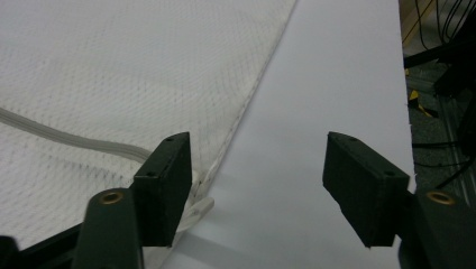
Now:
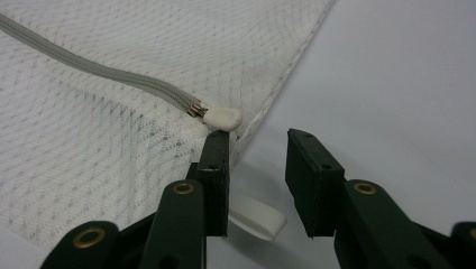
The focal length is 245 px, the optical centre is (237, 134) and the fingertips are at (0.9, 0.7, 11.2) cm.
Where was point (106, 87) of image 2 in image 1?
[89, 157]
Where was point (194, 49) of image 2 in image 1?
[160, 115]
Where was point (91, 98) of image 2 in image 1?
[78, 167]
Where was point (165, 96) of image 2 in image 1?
[139, 159]
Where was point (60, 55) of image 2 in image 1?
[47, 134]
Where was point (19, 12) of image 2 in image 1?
[9, 102]
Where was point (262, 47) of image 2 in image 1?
[213, 107]
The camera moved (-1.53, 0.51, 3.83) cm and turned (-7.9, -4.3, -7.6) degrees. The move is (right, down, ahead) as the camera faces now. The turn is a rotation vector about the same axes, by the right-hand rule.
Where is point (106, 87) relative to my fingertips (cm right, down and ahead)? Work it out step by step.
Same point in image 1: (89, 157)
Lens distortion: small
With the camera's turn undone = (89, 157) rotated by (7.9, 4.3, 7.6) degrees = (113, 105)
Disparity in y = 105 - 87 = 18 px
Pixels from centre = 105 - 134 = -29 px
Depth = (focal length · move down - pixels from centre · move ahead) / disparity = (245 · 0.51 - (-29) · 3.83) / 18 = (124.95 - (-111.07)) / 18 = 236.02 / 18 = 13.1 cm
Right of the camera = (x - centre x) · depth / focal length = (106 - 237) · 13.1 / 245 = -7.0 cm
Down from the camera = (y - centre y) · depth / focal length = (87 - 134) · 13.1 / 245 = -2.5 cm
From the fingertips = (right, down, depth) - fingertips = (-7.0, -2.5, 13.1) - (0.9, 0.7, 11.2) = (-7.9, -3.2, 1.9) cm
Between the fingers? no
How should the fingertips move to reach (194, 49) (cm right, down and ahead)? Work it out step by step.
Same point in image 1: (160, 115)
Lens distortion: small
With the camera's turn undone = (160, 115) rotated by (7.9, 4.3, 7.6) degrees = (184, 72)
Disparity in y = 72 - 49 = 23 px
Pixels from centre = 72 - 134 = -62 px
Depth = (focal length · move down - pixels from centre · move ahead) / disparity = (245 · 0.51 - (-62) · 3.83) / 23 = (124.95 - (-237.46)) / 23 = 362.41 / 23 = 15.8 cm
Right of the camera = (x - centre x) · depth / focal length = (194 - 237) · 15.8 / 245 = -2.8 cm
Down from the camera = (y - centre y) · depth / focal length = (49 - 134) · 15.8 / 245 = -5.5 cm
From the fingertips = (right, down, depth) - fingertips = (-2.8, -5.5, 15.8) - (0.9, 0.7, 11.2) = (-3.7, -6.2, 4.6) cm
Between the fingers? no
